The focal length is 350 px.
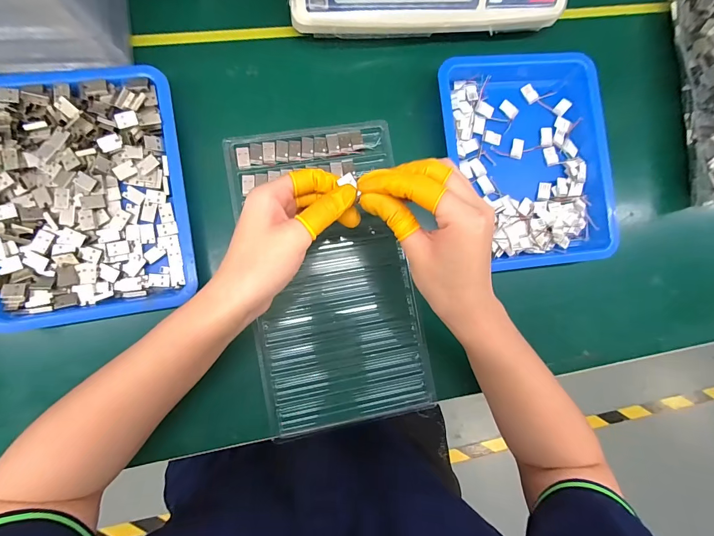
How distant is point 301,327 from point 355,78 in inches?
10.36

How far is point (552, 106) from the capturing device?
0.38 m

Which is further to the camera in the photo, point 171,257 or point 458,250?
point 171,257

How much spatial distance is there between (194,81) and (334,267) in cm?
21.7

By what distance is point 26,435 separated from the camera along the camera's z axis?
249mm

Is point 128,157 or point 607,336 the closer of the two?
point 128,157

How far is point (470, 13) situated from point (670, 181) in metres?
0.30

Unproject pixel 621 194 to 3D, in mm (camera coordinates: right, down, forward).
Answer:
(326, -90, 435)

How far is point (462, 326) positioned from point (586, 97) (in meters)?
0.31

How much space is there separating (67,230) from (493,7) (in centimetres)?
44.7

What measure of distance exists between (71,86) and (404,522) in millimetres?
445

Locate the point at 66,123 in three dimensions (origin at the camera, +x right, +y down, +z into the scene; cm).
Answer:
(-25.0, -12.4, 30.3)

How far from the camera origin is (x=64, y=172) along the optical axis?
1.018 ft

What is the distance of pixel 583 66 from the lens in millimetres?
368

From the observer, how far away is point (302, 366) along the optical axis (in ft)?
1.14

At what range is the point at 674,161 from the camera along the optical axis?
0.41 metres

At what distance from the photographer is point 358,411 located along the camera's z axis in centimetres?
35.4

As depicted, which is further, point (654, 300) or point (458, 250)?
point (654, 300)

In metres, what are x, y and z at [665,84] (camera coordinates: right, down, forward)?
(0.361, -0.215, 0.413)

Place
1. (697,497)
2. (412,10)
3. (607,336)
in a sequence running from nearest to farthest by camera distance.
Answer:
1. (412,10)
2. (607,336)
3. (697,497)

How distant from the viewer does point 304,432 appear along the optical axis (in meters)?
0.34

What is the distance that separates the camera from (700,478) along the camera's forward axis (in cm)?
132.0

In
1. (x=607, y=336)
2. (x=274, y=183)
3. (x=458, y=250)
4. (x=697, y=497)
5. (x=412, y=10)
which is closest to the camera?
(x=458, y=250)
